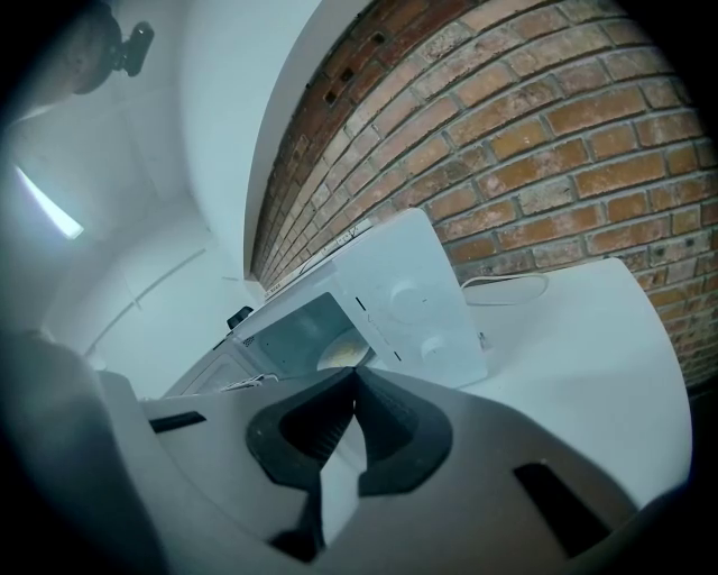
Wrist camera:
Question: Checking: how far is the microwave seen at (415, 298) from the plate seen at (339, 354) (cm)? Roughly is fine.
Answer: 31 cm.

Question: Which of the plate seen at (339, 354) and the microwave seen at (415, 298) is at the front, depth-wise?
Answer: The microwave.

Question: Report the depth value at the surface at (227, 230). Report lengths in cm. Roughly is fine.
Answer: 118 cm.

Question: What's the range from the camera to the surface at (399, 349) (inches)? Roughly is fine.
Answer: 8 in.

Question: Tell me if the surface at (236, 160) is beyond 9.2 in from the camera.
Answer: Yes.

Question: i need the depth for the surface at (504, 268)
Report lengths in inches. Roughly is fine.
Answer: 13 in.

